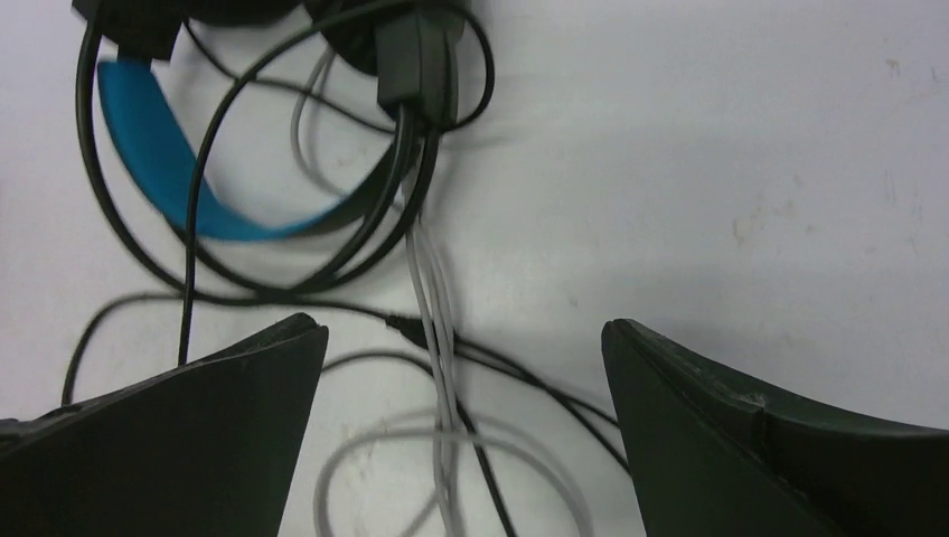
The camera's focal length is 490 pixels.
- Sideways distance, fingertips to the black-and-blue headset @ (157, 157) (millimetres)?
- Something like 149 millimetres left.
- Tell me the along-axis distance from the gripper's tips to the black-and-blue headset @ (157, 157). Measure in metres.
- Around 0.109 metres forward.
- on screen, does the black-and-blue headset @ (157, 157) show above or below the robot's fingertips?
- In the photo, the black-and-blue headset @ (157, 157) is above the robot's fingertips.
